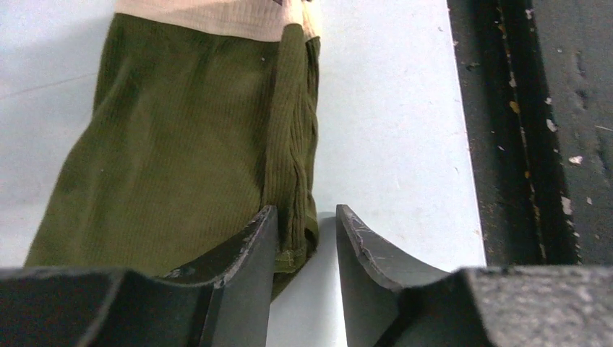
**Question:** What's the depth to the spot at pixel column 300, row 256 in meters? Number only.
**Answer:** 0.148

**Question:** how far away is the spot at pixel column 126, row 110 from the camera in this shot
In meters, please. Number only.
**Answer:** 0.172

**Question:** Could you tell me how far apart the spot at pixel column 126, row 110 and the spot at pixel column 300, row 256 really are in meters? Number only.
**Answer:** 0.125

**Question:** Quick sanity check: the spot at pixel column 315, row 267 more than 0.29 meters out from the camera? Return a boolean.
**Answer:** False

**Question:** The spot at pixel column 249, row 218 from the spot at pixel column 345, row 52, distance in meters? Number only.
**Answer:** 0.099

**Question:** How far is the spot at pixel column 249, row 218 from where the picture was taken in meters? Number only.
**Answer:** 0.151

**Question:** Compute the depth of the spot at pixel column 437, row 167 in camera coordinates. In meters, please. Number only.
**Answer:** 0.149

**Question:** Compute the depth of the spot at pixel column 345, row 52 in camera coordinates. In meters, please. Number only.
**Answer:** 0.163

